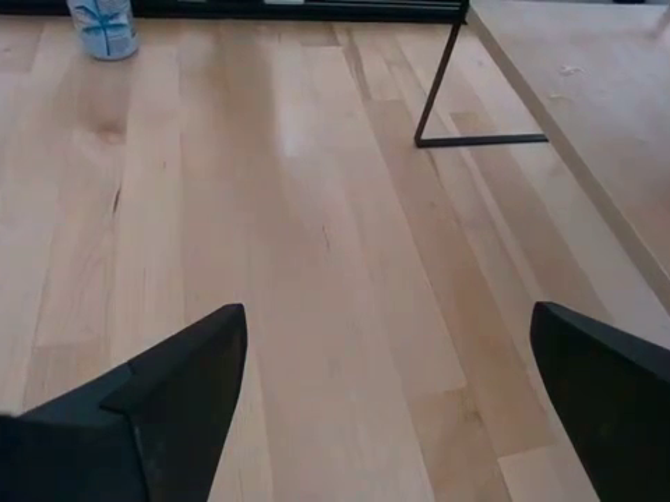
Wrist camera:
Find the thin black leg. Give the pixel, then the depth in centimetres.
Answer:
x=426, y=115, 43 centimeters
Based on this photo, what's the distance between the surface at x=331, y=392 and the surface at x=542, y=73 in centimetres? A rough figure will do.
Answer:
Roughly 25 centimeters
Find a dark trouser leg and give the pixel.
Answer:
Not in this picture
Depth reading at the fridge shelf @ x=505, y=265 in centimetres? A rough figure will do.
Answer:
No fridge shelf in view
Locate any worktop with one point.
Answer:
x=247, y=236
